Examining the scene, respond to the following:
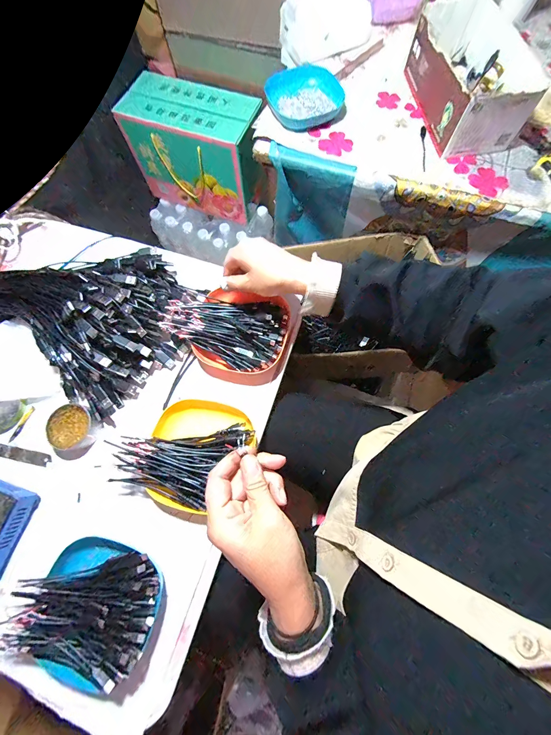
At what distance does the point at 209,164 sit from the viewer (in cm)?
70.8

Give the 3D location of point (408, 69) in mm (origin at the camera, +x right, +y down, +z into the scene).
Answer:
(267, -596, 571)

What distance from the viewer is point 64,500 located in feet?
1.281

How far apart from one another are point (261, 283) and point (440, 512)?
0.959 feet

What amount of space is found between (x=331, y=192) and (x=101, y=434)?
1.988 ft

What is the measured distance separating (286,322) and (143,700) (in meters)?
0.489

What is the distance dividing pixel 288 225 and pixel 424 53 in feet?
1.220

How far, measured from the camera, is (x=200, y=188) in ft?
2.607

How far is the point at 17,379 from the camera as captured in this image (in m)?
0.432

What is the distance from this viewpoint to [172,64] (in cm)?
70.7

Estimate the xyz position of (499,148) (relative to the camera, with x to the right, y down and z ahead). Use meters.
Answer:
(0.399, -0.389, 0.507)

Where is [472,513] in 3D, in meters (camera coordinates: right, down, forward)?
(0.136, 0.101, 0.197)

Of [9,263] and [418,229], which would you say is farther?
[418,229]

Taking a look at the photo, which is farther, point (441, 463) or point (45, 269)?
point (45, 269)

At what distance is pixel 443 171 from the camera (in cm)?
51.6

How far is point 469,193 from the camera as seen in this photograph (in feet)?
1.638

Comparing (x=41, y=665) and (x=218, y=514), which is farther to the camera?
(x=41, y=665)

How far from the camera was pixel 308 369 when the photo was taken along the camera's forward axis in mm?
559

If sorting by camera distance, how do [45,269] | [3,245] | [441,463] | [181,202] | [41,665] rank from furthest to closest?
[181,202]
[3,245]
[45,269]
[41,665]
[441,463]

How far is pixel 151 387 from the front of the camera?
0.438m

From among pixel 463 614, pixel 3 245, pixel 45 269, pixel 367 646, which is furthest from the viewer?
pixel 3 245

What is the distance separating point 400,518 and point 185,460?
10.11 inches

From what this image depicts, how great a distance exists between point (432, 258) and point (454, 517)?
0.579 m
